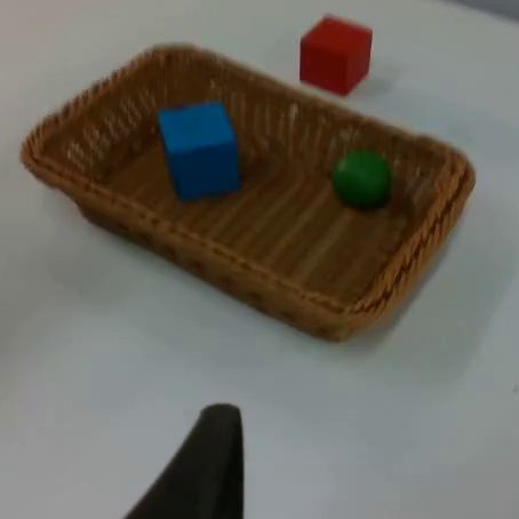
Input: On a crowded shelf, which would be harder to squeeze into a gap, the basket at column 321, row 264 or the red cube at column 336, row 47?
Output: the basket
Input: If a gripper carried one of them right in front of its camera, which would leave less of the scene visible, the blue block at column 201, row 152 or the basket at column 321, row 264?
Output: the basket
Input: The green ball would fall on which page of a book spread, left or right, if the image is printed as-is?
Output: right
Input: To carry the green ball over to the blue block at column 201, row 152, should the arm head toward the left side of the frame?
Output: yes
